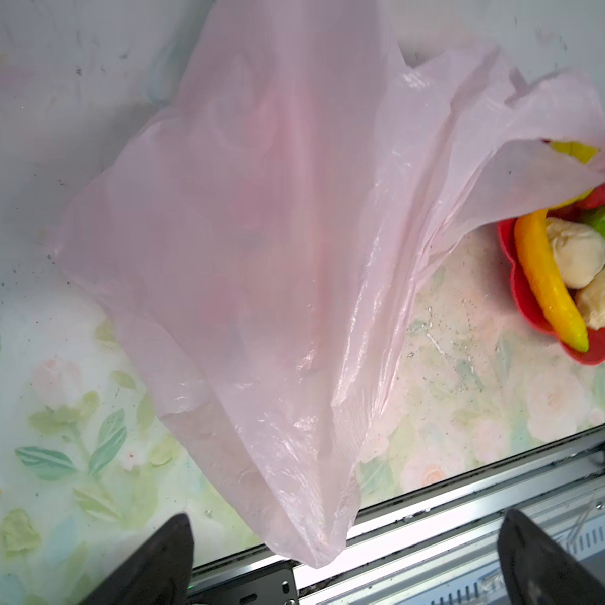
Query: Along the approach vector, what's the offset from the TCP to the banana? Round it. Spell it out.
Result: Twenty-nine centimetres
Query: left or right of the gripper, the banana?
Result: Right
